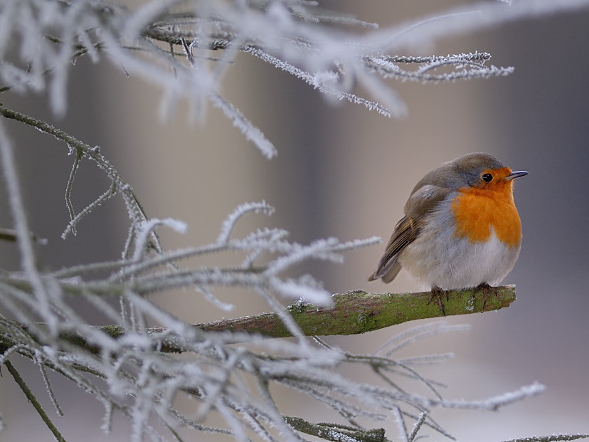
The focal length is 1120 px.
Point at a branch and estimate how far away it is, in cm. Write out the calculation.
Position in the image: (369, 311)
Edges: (201, 328), (514, 297)
Size in pixels = sqrt((514 - 201)^2 + (328 - 297)^2) = 315 px
Actual size ≈ 17.7 cm
Depth = focal length * actual size / size in pixels = 1120 * 17.7 / 315 = 62.9 cm
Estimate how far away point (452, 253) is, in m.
0.761
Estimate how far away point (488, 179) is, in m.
0.799
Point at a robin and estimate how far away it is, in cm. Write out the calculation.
Position in the image: (457, 228)
Edges: (388, 282), (511, 171)
Size in pixels = sqrt((511 - 388)^2 + (282 - 171)^2) = 166 px
Actual size ≈ 11.6 cm
Depth = focal length * actual size / size in pixels = 1120 * 11.6 / 166 = 78.3 cm
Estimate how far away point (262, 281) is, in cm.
45.0
